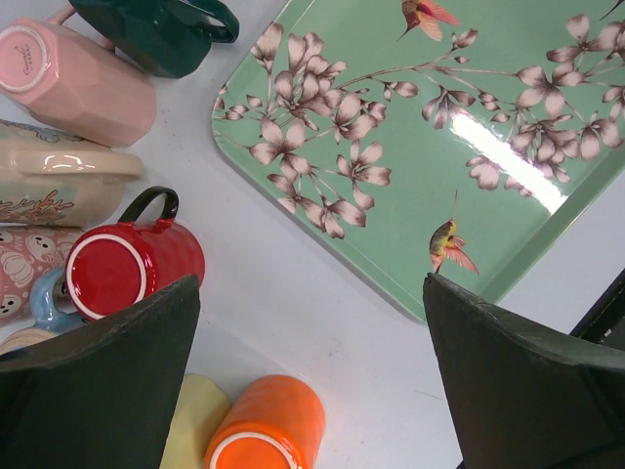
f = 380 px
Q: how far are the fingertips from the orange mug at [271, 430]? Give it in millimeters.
187 mm
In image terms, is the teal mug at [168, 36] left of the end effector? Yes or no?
yes
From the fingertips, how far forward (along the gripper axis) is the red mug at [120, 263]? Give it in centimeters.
9.1 cm
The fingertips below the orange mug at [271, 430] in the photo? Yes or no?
no
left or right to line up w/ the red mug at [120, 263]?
left
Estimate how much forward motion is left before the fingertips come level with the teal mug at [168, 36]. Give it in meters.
0.251 m
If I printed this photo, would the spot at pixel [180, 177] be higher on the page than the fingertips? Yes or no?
yes
